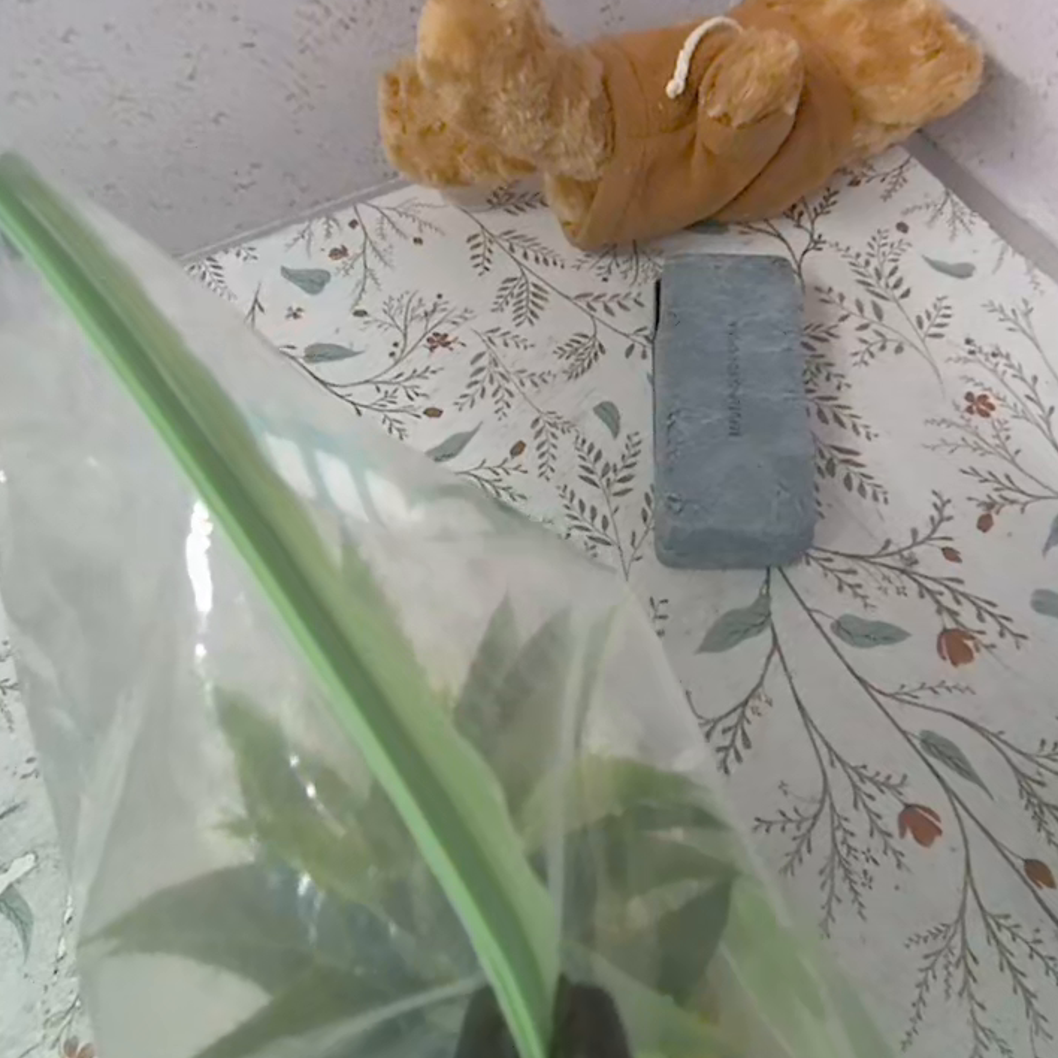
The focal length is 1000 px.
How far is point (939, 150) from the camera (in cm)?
62.7
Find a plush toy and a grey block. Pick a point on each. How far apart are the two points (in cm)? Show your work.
Plush toy: at (668, 127), depth ≈ 49.8 cm
Grey block: at (728, 419), depth ≈ 45.2 cm
Gap across the image ≈ 13.9 cm
Depth gap = 49.8 - 45.2 = 4.6 cm
Total distance = √(gap across the image² + depth gap²) = √(13.9² + 4.6²) = 14.6 cm
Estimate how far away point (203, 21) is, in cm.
58.3
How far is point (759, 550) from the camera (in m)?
0.430
